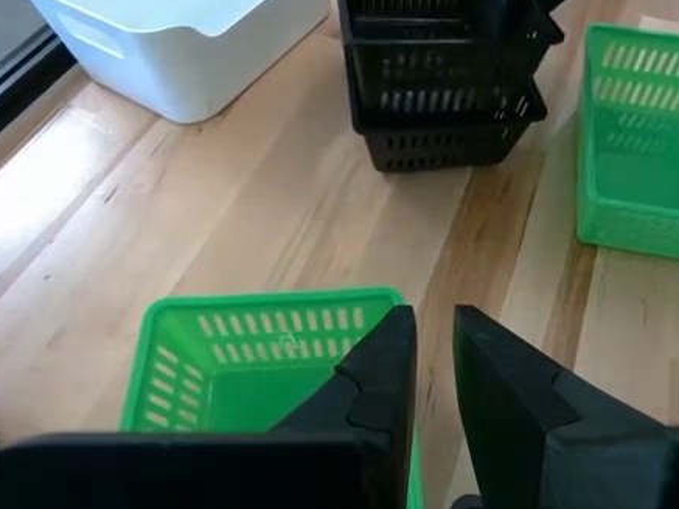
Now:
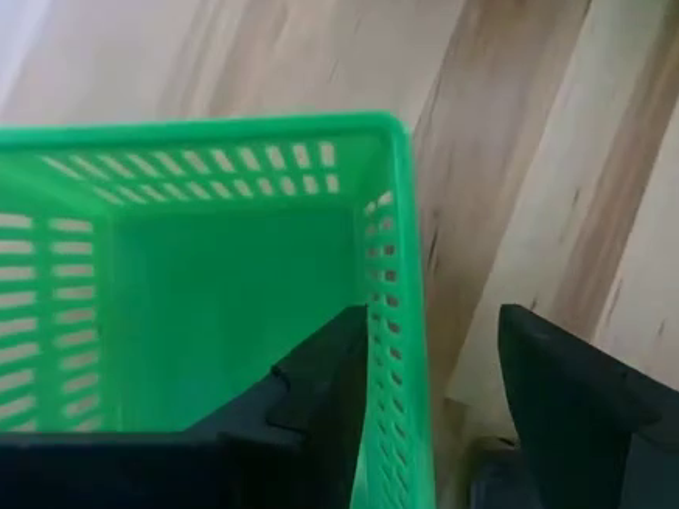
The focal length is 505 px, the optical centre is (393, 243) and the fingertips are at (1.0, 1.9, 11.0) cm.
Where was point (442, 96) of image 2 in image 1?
[431, 299]
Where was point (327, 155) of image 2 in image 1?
[357, 318]
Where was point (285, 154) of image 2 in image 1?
[333, 316]
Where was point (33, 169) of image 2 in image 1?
[188, 327]
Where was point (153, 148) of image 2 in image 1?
[261, 308]
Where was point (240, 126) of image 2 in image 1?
[310, 294]
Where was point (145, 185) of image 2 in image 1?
[244, 343]
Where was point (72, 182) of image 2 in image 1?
[204, 339]
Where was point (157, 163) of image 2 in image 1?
[259, 322]
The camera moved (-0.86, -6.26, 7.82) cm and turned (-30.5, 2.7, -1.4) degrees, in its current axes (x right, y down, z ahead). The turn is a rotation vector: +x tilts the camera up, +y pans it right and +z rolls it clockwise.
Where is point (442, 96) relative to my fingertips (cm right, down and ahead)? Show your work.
Same point in image 1: (431, 299)
Lens distortion: small
Corrected for the turn = (431, 299) rotated by (30.5, -2.7, 1.4) degrees = (411, 17)
Disparity in y = 17 - 96 = -79 px
Pixels from centre = 17 - 243 = -226 px
Depth = (focal length × move down - pixels from centre × move ahead) / disparity = (505 × (-6.26) - (-226) × 7.82) / (-79) = (-3161.3 - (-1767.32)) / (-79) = -1393.98 / (-79) = 17.6 cm
Right of the camera = (x - centre x) × depth / focal length = (442 - 393) × 17.6 / 505 = 1.7 cm
Down from the camera = (y - centre y) × depth / focal length = (96 - 243) × 17.6 / 505 = -5.1 cm
Offset = (right, down, depth) - fingertips = (1.7, -5.1, 17.6) - (1.0, 1.9, 11.0) = (0.7, -7.0, 6.6) cm
Would the fingertips close on that exact spot? no
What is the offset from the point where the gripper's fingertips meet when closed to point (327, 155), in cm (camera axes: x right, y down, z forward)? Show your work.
Same point in image 1: (357, 318)
Lens distortion: small
Corrected for the turn = (357, 318) rotated by (30.5, -2.7, 1.4) degrees = (331, 37)
Disparity in y = 37 - 155 = -118 px
Pixels from centre = 37 - 243 = -206 px
Depth = (focal length × move down - pixels from centre × move ahead) / disparity = (505 × (-6.26) - (-206) × 7.82) / (-118) = (-3161.3 - (-1610.92)) / (-118) = -1550.38 / (-118) = 13.1 cm
Right of the camera = (x - centre x) × depth / focal length = (327 - 393) × 13.1 / 505 = -1.7 cm
Down from the camera = (y - centre y) × depth / focal length = (155 - 243) × 13.1 / 505 = -2.3 cm
Offset = (right, down, depth) - fingertips = (-1.7, -2.3, 13.1) - (1.0, 1.9, 11.0) = (-2.7, -4.2, 2.1) cm
Would the fingertips close on that exact spot? no
